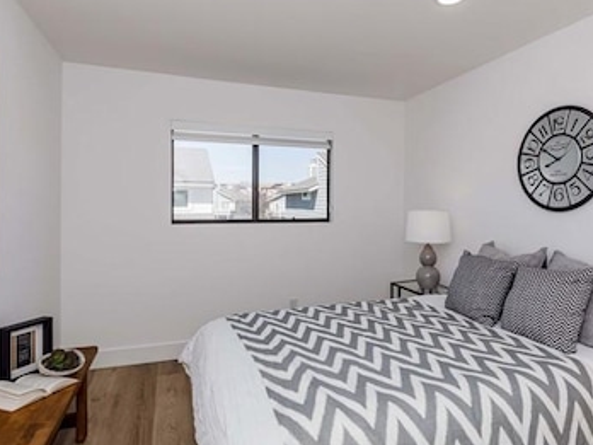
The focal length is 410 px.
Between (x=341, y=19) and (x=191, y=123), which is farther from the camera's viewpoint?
(x=191, y=123)

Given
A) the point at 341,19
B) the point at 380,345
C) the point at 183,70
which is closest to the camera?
the point at 380,345

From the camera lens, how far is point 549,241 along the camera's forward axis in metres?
2.52

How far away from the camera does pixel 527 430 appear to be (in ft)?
4.78

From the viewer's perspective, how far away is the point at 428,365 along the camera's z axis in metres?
1.71

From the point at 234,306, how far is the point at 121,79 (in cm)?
209

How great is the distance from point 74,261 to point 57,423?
180cm

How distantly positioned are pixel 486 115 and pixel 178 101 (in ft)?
8.10

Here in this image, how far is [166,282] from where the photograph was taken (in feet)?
11.6

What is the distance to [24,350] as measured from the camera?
2.14 metres

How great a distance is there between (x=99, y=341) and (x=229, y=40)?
2498 millimetres

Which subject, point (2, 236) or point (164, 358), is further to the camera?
point (164, 358)

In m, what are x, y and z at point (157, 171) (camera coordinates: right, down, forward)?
(-1.13, -0.43, 3.47)

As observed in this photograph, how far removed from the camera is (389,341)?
199 cm

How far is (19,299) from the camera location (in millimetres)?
2387

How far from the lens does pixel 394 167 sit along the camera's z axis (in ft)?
13.6

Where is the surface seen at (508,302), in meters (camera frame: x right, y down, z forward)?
(1.16, 0.43, 2.19)

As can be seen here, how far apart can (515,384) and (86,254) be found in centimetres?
308

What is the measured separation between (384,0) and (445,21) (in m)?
0.47

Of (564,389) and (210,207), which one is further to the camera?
(210,207)

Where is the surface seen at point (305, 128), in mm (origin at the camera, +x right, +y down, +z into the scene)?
(99, -881, 3813)

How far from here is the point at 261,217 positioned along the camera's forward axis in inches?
151

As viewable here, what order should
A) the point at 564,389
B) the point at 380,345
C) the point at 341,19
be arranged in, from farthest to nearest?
the point at 341,19 > the point at 380,345 > the point at 564,389
